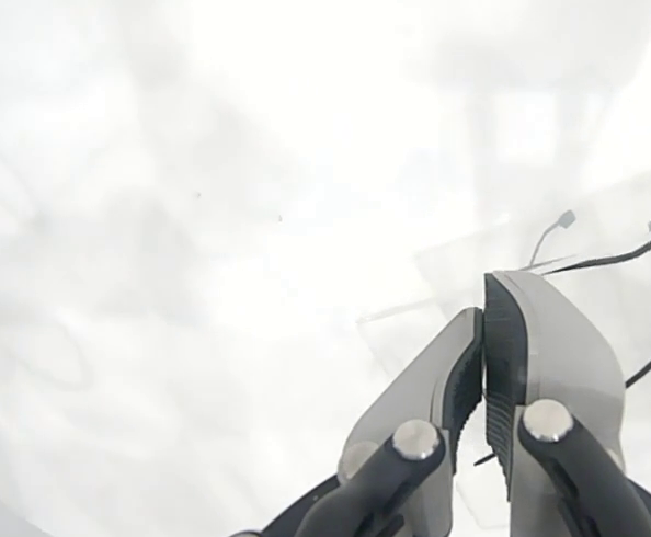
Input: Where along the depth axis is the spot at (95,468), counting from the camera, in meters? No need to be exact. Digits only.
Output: 0.35
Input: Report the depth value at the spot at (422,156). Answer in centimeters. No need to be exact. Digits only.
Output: 16
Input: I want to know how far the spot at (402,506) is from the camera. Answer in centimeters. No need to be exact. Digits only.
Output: 7
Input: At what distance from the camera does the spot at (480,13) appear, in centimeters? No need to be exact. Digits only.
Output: 13
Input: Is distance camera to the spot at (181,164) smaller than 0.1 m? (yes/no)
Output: no
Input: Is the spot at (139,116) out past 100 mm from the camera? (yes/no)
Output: yes
